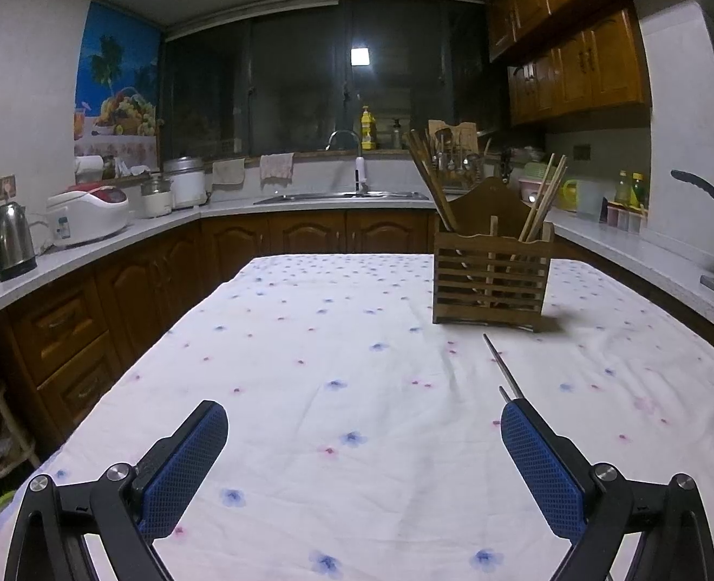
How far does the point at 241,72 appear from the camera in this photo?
1.835m

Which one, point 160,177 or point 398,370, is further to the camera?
point 160,177

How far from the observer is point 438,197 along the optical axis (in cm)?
36.2

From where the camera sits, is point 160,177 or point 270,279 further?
point 160,177

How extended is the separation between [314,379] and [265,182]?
1.822 meters

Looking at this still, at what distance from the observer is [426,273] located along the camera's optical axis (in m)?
0.594

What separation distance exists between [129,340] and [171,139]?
170.5 centimetres

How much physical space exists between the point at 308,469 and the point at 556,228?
0.993m

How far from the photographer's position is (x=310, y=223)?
1.426 metres

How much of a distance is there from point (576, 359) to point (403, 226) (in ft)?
3.779

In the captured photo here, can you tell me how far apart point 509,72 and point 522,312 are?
1998 millimetres

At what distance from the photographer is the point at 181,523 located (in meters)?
0.146

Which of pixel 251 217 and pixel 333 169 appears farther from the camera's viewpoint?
pixel 333 169

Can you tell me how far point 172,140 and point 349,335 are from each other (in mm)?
2362

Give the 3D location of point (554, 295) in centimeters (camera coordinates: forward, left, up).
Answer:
(48.1, -32.4, -0.5)

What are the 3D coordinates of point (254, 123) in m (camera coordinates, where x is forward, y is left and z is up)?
(1.954, 0.677, 1.110)

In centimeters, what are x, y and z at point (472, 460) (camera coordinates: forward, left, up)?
(20.2, -8.1, -11.7)

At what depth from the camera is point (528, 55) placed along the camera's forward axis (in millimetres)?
1306

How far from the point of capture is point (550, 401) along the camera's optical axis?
0.251 m

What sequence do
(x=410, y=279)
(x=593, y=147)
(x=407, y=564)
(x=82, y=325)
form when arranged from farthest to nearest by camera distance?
1. (x=593, y=147)
2. (x=82, y=325)
3. (x=410, y=279)
4. (x=407, y=564)

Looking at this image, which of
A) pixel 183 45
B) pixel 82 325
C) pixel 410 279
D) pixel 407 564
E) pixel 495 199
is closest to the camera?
pixel 407 564

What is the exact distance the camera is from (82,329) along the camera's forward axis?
73.7 centimetres

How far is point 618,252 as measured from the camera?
22.96 inches
